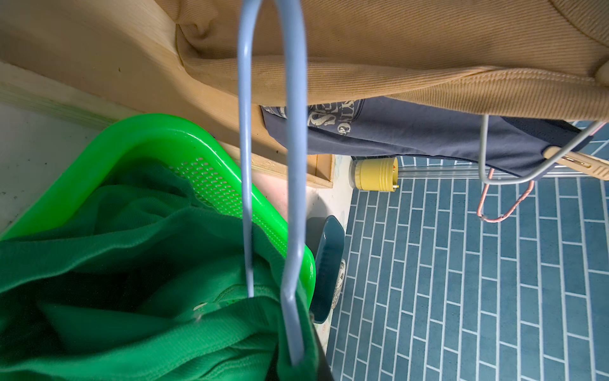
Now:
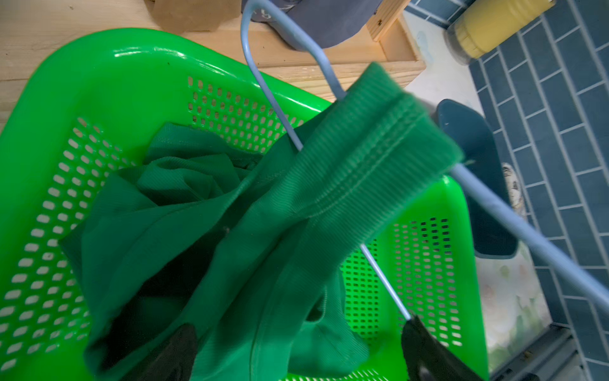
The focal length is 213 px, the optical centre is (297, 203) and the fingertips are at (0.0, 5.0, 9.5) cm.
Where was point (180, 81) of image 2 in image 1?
[192, 155]
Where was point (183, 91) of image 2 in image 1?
[189, 157]
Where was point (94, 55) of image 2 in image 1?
[157, 125]
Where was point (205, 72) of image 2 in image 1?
[214, 161]
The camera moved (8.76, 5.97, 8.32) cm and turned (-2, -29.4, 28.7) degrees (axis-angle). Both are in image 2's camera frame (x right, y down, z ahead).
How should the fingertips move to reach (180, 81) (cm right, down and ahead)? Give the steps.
In image 1: (192, 155)
Lens distortion: small
Without the rotation = (192, 155) rotated by (2, 29.4, -28.7) degrees = (294, 178)
Disparity in x = 294 - 180 = 114 px
Pixels from centre = 294 - 297 = -3 px
Depth = (focal length * move right - pixels from centre * move ahead) / disparity = (213 * 8.76 - (-3) * 8.32) / 114 = (1865.88 - (-24.96)) / 114 = 1890.84 / 114 = 16.6 cm
Right of the camera ≈ -9.1 cm
Down from the camera ≈ -8.9 cm
From the fingertips = (right, down, depth) - fingertips = (-9.1, -8.9, 16.6) - (0.0, 5.0, 9.5) = (-9.1, -13.9, 7.1) cm
If I closed now, would that point be between the fingertips? no
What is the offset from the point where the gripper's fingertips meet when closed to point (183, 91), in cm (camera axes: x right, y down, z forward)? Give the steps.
In image 1: (189, 157)
Lens distortion: small
Without the rotation = (189, 157) rotated by (2, 29.4, -28.7) degrees = (293, 181)
Disparity in x = 293 - 183 = 110 px
Pixels from centre = 293 - 297 = -4 px
Depth = (focal length * move right - pixels from centre * move ahead) / disparity = (213 * 8.76 - (-4) * 8.32) / 110 = (1865.88 - (-33.28)) / 110 = 1899.16 / 110 = 17.3 cm
Right of the camera ≈ -9.3 cm
Down from the camera ≈ -8.5 cm
From the fingertips = (right, down, depth) - fingertips = (-9.3, -8.5, 17.3) - (0.0, 5.0, 9.5) = (-9.3, -13.5, 7.8) cm
If I closed now, would that point be between the fingertips? no
